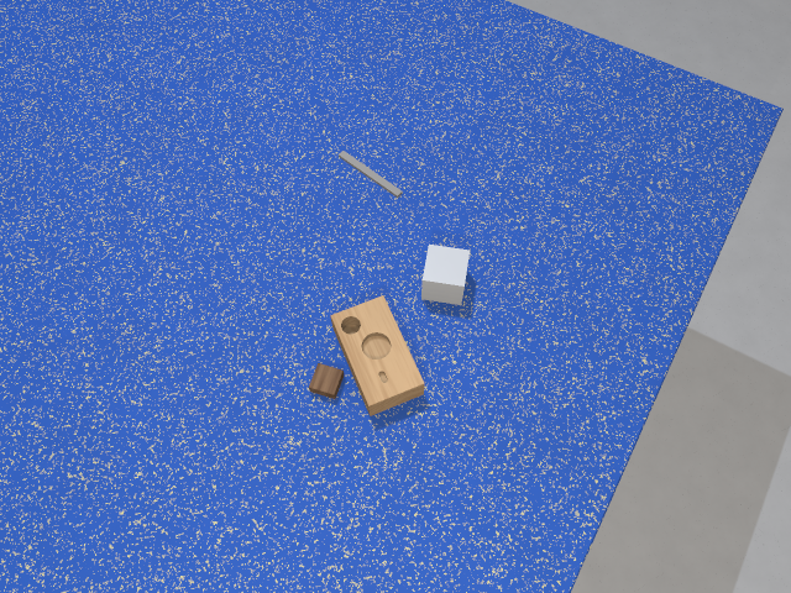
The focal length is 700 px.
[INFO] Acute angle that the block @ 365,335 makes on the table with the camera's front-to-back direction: 22°
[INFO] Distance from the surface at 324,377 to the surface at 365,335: 6.6 cm
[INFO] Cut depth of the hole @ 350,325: 2.3 cm
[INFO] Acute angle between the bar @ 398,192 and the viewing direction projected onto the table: 49°
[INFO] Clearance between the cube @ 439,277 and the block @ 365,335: 4.6 cm
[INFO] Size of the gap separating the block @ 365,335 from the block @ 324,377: 0.9 cm
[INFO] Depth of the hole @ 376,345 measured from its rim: 0.9 cm
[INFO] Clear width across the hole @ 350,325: 2.2 cm
